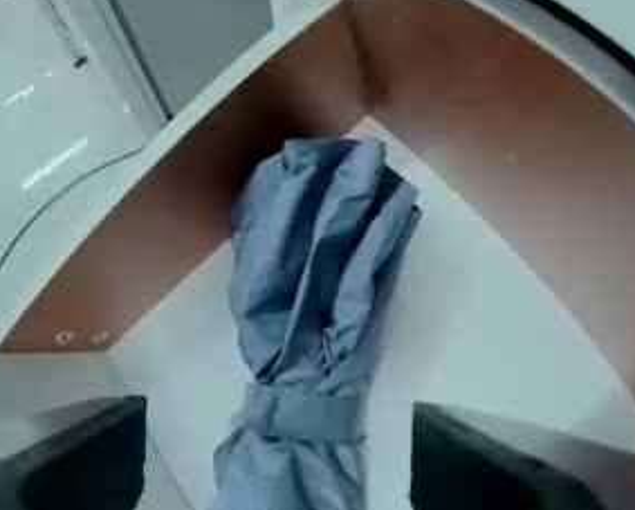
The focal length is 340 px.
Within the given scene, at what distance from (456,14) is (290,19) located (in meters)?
0.077

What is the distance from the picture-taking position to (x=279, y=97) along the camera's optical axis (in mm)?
148

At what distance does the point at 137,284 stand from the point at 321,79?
6.29 inches

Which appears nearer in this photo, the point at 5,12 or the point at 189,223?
the point at 189,223

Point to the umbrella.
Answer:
(317, 313)

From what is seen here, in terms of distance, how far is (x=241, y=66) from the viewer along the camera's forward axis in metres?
0.130

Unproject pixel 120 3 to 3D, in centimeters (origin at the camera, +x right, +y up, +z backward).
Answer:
(-27.0, 35.6, -35.7)

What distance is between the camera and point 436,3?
0.087 m

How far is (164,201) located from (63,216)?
0.640 meters

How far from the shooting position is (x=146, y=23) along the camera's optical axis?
40.8 centimetres

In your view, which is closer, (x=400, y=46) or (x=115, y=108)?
(x=400, y=46)

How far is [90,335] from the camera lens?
0.202m

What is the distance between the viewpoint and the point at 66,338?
7.27 inches

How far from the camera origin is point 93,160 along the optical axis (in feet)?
2.114

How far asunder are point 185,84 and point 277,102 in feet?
1.681

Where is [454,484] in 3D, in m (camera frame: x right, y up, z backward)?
(0.029, -0.047, -0.061)

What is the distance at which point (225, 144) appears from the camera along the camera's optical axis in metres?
0.151

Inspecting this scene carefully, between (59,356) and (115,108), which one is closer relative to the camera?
(59,356)

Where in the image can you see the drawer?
(559,178)
